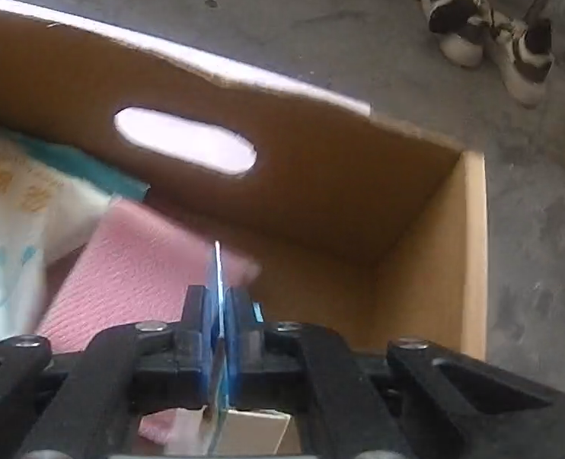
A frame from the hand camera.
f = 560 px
how far between the surface at (500, 431) and the pink textured cloth @ (140, 275)
Measure in inches. It may not be in the frame, in which case answer "unknown".
10.3 inches
Q: distance between the surface at (426, 206) and the surface at (527, 148), in inches?
37.8 inches
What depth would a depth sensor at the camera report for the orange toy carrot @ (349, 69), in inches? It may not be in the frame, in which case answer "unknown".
unknown
